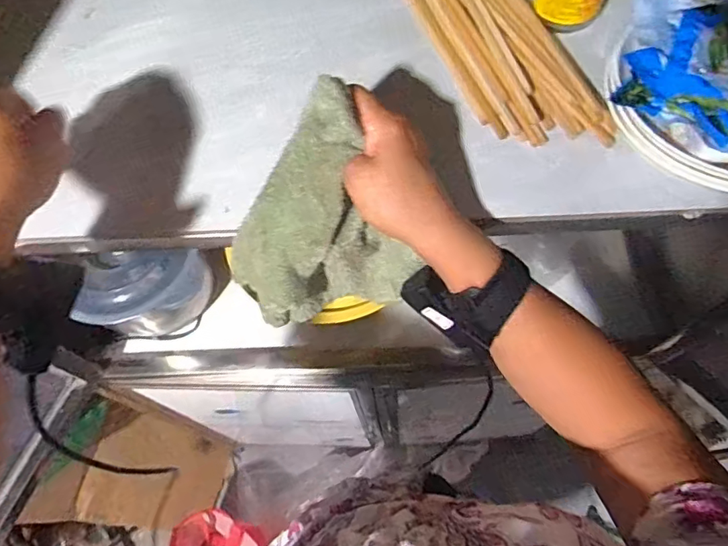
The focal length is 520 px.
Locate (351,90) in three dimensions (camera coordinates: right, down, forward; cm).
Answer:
(-0.8, -12.2, 34.7)

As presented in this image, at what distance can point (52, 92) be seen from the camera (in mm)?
465

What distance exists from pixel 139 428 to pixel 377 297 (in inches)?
41.62

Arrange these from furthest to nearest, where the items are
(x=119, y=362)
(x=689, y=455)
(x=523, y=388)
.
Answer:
(x=119, y=362)
(x=523, y=388)
(x=689, y=455)

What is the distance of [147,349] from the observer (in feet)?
2.377

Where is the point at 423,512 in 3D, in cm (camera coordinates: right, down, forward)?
(4.6, 18.4, 39.8)

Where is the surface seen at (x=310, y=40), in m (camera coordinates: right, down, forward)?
(-0.050, -0.219, 0.491)

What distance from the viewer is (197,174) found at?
42.3cm

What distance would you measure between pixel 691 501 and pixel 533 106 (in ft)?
0.982

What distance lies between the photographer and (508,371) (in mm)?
398

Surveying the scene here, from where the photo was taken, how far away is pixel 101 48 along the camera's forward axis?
1.622 feet

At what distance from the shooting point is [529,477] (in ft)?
4.359

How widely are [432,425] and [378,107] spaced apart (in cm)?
118.2

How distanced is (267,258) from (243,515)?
4.096 feet

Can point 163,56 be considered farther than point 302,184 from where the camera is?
Yes

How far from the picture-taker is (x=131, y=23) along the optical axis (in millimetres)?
511

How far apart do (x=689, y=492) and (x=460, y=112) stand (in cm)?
31.9

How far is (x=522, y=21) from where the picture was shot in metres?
0.461

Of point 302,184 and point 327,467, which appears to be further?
point 327,467

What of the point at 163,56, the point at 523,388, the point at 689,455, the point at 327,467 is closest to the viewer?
the point at 689,455

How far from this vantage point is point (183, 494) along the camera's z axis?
4.410 feet

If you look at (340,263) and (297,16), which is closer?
(340,263)

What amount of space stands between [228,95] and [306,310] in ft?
0.673
